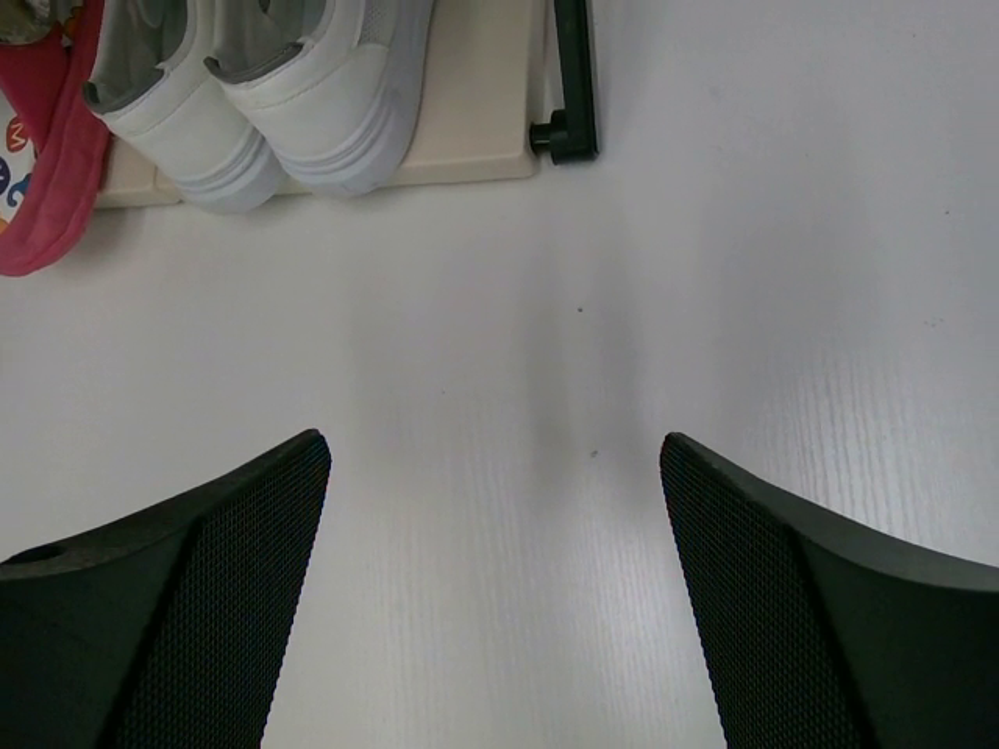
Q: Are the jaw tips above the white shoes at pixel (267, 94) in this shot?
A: No.
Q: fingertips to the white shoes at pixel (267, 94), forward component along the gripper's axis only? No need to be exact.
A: Close to 6 in.
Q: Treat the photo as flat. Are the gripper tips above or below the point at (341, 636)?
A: The gripper tips appear above the point at (341, 636) in the photo.
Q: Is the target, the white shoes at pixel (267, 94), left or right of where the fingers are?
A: From what I can see, left.
